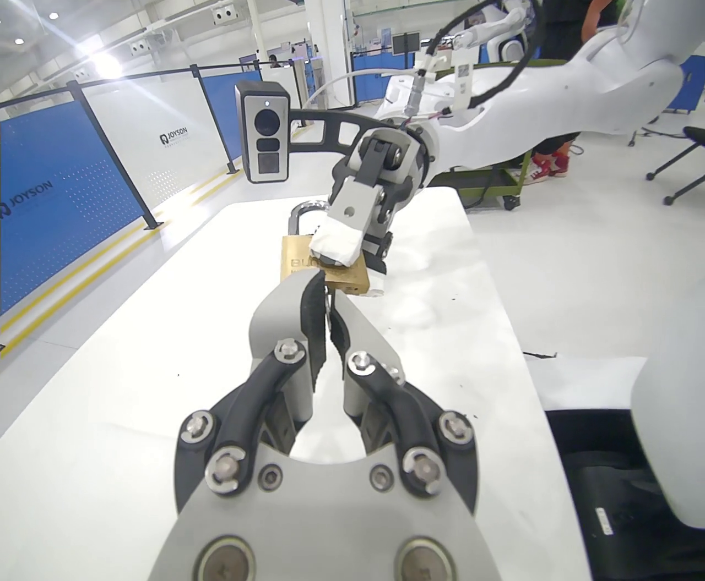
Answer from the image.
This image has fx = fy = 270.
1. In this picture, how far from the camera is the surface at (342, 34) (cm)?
418.9 cm
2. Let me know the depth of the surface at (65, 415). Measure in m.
0.288 m
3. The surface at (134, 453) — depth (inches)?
9.7 in
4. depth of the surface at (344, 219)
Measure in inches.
5.2 in
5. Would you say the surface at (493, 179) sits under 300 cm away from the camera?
Yes
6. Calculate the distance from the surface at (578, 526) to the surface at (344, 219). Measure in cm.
26.2 cm
